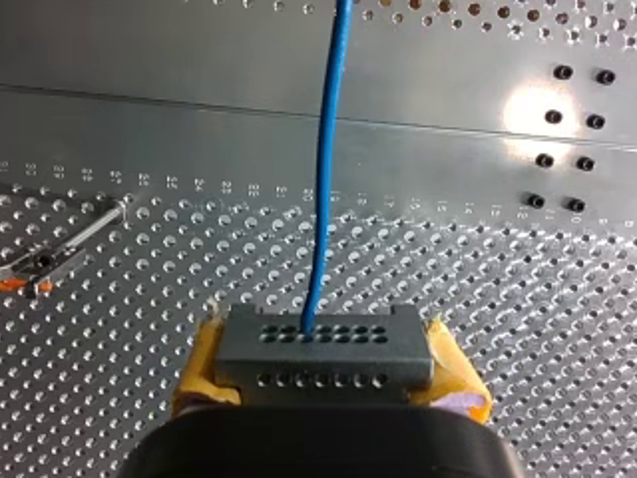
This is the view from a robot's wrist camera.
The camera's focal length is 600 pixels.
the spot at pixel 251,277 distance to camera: 46 cm
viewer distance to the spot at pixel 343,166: 44 cm
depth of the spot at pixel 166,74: 42 cm
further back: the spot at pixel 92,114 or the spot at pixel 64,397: the spot at pixel 64,397
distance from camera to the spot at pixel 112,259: 45 cm
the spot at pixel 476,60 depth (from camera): 42 cm
